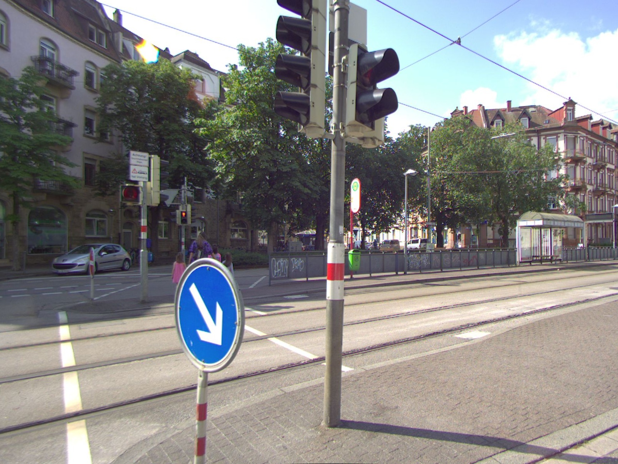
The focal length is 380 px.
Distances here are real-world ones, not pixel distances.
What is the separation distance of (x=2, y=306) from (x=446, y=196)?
30554 mm

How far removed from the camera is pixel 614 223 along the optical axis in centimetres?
5677

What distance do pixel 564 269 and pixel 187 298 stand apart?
17.1m

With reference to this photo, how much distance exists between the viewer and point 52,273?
56.0 feet

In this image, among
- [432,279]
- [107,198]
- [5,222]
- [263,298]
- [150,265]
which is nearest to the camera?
[263,298]

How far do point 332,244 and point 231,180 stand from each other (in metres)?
21.9

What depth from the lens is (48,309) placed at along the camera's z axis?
8.05 m

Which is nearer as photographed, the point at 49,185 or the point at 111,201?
the point at 49,185

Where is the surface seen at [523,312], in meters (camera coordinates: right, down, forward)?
(4.21, 1.51, 7.17)

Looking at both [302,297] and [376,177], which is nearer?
[302,297]

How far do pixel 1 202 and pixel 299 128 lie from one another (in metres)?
27.0

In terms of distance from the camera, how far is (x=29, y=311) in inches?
313

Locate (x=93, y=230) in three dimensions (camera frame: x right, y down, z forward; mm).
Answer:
(-16042, -113, 29613)

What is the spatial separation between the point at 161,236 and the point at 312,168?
1764cm

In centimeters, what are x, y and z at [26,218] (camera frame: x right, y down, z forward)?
(-1731, -79, 2461)

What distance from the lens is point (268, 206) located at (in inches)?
951

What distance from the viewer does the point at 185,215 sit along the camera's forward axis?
16.9 m

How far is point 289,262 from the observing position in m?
12.6

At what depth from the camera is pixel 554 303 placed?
8073 mm

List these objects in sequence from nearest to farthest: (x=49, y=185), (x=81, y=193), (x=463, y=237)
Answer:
(x=49, y=185)
(x=81, y=193)
(x=463, y=237)

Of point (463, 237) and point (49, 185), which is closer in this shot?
point (49, 185)

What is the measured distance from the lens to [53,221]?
2800 centimetres

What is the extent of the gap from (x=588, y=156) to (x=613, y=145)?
10.2m
